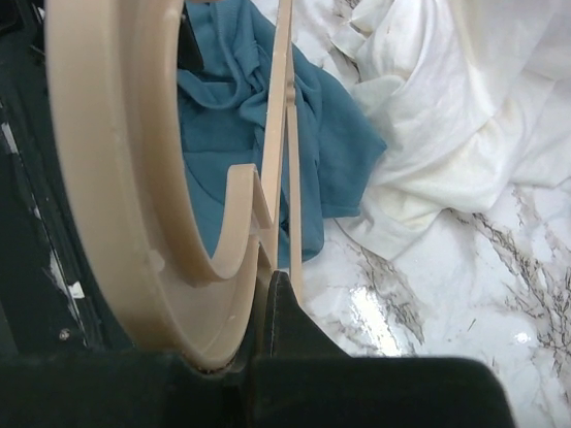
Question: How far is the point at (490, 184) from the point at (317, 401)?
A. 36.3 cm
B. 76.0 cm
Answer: A.

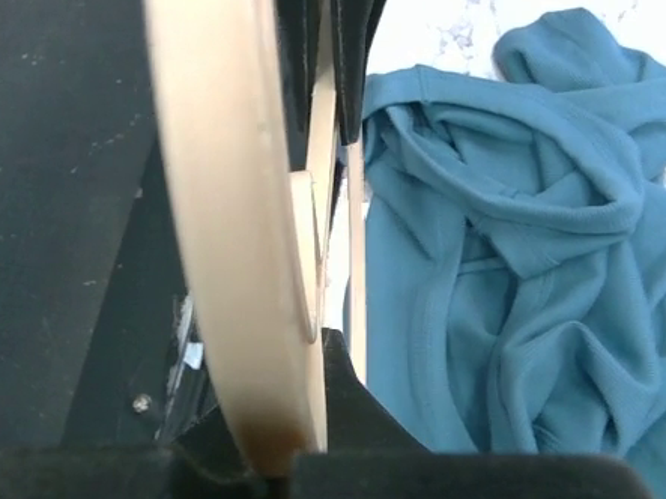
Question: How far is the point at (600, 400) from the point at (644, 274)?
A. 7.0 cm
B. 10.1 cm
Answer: A.

